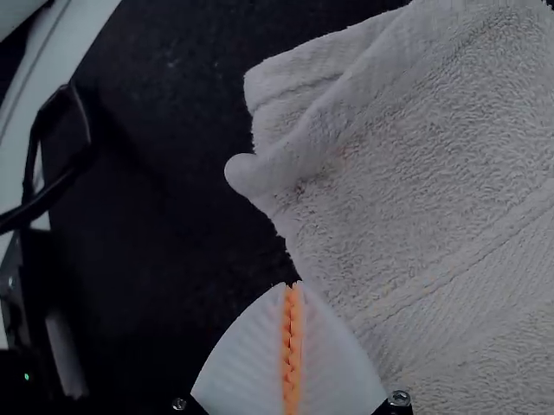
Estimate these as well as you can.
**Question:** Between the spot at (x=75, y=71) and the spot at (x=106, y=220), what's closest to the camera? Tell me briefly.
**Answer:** The spot at (x=106, y=220) is closer to the camera.

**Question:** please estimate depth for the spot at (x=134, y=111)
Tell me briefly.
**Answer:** That's 30.5 cm.

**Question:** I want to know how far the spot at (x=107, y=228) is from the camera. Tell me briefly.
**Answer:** Roughly 31.2 cm.

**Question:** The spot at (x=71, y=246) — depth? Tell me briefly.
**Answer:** Roughly 35.2 cm from the viewpoint.

